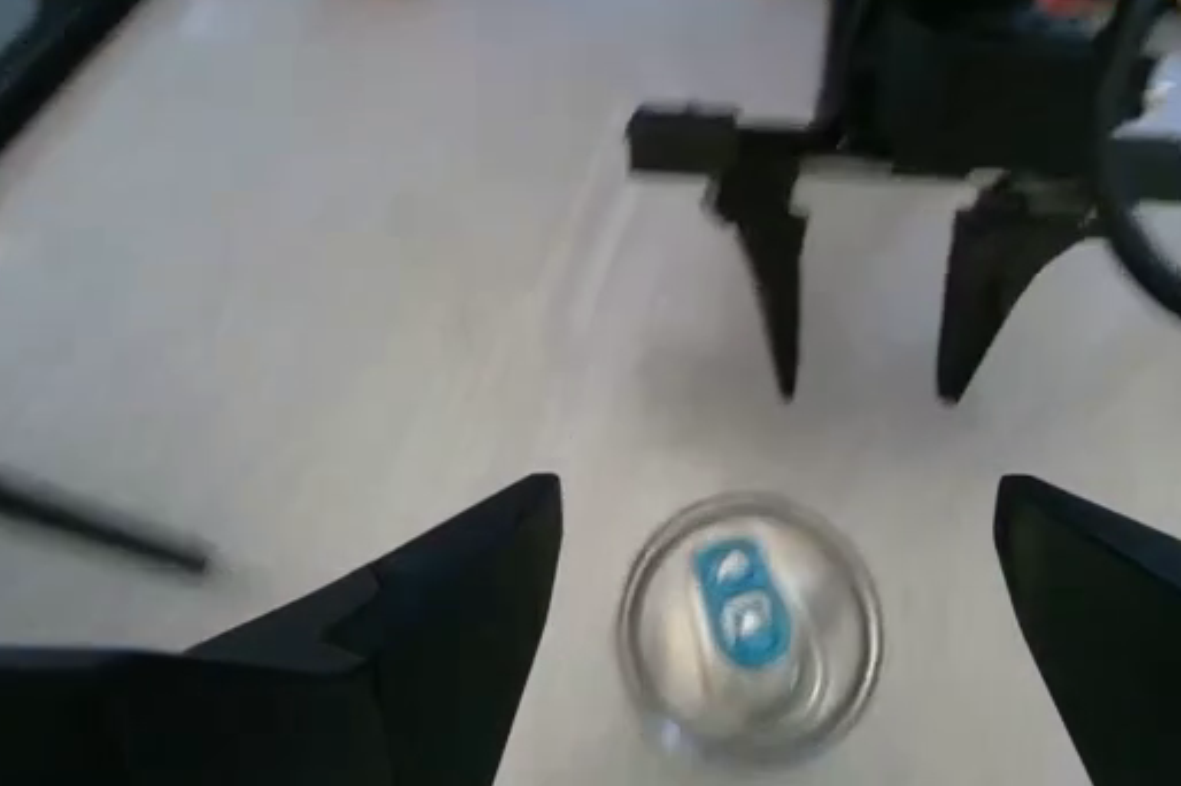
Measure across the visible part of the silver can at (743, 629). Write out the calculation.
Physical span: about 9.8 cm
Edge pixels: (616, 629), (881, 629)
Span in the image = 881 - 616 = 265 px
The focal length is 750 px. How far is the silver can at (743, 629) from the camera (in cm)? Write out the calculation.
Distance = focal length * physical span / span in the image = 750 * 9.8 / 265 = 27.7 cm
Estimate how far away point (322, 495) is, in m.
0.293
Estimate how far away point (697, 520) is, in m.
0.293
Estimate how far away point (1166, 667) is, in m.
0.070
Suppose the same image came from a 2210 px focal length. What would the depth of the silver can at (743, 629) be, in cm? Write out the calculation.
Distance = focal length * physical span / span in the image = 2210 * 9.8 / 265 = 81.7 cm
